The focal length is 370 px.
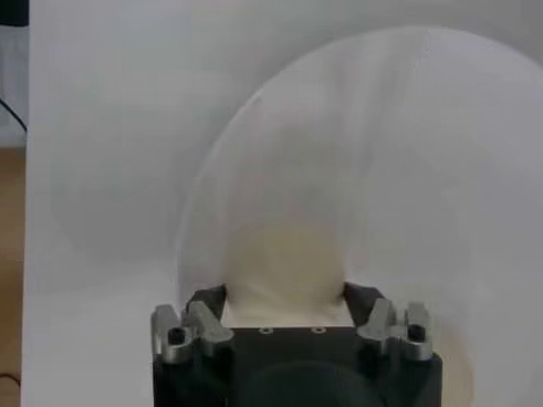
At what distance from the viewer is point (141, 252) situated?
23.5 centimetres

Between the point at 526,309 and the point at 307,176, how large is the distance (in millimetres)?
192

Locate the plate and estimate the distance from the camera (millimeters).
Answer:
(441, 167), 252 millimeters

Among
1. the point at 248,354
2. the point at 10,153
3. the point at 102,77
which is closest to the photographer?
the point at 248,354

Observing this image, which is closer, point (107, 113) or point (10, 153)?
point (107, 113)

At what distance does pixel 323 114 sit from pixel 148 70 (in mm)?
114

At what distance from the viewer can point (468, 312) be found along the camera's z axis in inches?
10.35

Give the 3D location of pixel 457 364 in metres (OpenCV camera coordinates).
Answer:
(0.136, 0.118, 0.264)

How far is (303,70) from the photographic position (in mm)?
215

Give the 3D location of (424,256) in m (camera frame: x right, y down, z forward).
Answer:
(0.107, 0.037, 0.256)

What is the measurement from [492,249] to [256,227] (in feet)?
0.567

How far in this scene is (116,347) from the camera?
0.237 metres

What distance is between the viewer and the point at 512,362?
0.267 metres

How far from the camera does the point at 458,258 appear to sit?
0.259m

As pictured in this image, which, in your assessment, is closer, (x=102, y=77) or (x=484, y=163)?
(x=102, y=77)

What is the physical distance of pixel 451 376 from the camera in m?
0.264

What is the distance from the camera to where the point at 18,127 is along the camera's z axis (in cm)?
69.1

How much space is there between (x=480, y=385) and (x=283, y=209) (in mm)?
198
